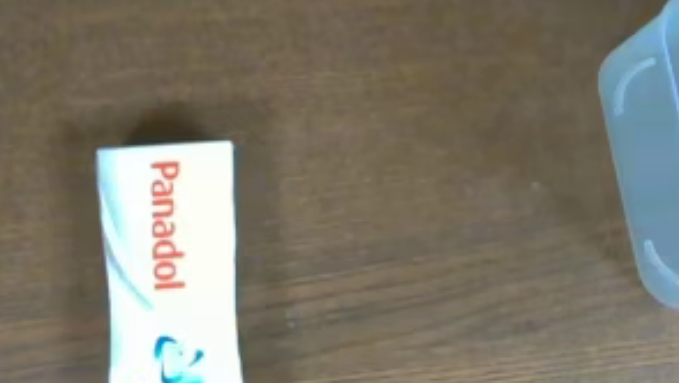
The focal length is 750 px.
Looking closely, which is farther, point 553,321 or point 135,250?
point 553,321

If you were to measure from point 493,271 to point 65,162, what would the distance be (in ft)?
0.595

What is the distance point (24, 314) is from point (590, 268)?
9.07 inches

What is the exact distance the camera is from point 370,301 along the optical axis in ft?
1.019

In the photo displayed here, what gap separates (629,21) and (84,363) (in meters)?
0.274

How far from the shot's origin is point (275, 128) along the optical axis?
0.316 m

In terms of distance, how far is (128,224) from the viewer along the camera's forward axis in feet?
0.905

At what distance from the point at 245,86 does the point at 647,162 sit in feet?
0.544

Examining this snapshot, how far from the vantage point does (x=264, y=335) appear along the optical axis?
1.004 feet

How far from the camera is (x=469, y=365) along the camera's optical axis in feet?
1.019

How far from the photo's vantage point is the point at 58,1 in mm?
315

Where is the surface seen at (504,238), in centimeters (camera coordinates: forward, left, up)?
(31.8, -6.9, -1.9)

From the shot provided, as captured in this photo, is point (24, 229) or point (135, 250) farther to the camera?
point (24, 229)

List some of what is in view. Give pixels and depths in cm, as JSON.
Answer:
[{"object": "white Panadol box", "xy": [172, 314], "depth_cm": 27.2}]

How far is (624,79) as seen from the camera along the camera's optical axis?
0.997ft

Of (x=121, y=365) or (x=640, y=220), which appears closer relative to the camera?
(x=121, y=365)

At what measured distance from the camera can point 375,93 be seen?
1.051ft

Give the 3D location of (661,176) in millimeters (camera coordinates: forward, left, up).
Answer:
(283, -122, 6)
